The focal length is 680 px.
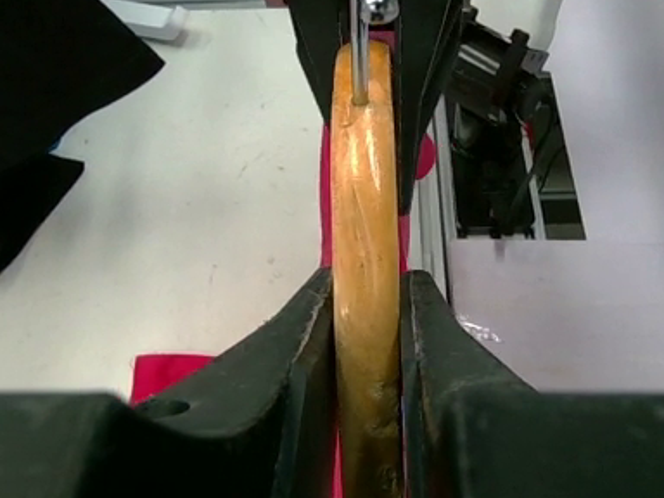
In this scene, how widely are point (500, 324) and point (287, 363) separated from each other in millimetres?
480

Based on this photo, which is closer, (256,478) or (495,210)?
(256,478)

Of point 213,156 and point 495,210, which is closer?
point 495,210

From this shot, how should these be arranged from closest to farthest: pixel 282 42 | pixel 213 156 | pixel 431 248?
pixel 431 248, pixel 213 156, pixel 282 42

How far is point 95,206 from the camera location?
644mm

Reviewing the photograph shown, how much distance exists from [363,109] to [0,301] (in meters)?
0.561

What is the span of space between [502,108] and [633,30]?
0.995 ft

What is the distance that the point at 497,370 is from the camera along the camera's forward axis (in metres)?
0.089

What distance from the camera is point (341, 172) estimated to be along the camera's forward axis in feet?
0.380

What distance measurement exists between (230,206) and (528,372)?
30.0 centimetres

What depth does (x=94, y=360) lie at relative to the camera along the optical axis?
564mm

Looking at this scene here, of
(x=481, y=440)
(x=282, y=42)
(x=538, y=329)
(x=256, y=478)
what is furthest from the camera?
(x=282, y=42)

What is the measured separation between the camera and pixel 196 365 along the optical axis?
0.552m

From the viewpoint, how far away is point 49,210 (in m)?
0.643

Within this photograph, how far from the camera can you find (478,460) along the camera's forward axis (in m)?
0.033

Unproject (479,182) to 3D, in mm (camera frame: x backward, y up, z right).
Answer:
(-617, 62, 137)

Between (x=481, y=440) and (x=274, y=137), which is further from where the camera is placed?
(x=274, y=137)

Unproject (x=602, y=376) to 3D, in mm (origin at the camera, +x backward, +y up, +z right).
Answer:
(-521, -100, 213)

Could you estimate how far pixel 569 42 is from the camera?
0.714m

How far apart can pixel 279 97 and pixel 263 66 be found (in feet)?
0.163

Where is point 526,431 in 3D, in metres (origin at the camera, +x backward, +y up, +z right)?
(-0.033, -0.009, 0.010)

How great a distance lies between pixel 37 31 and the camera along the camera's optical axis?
17.45 inches

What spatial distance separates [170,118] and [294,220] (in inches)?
7.20
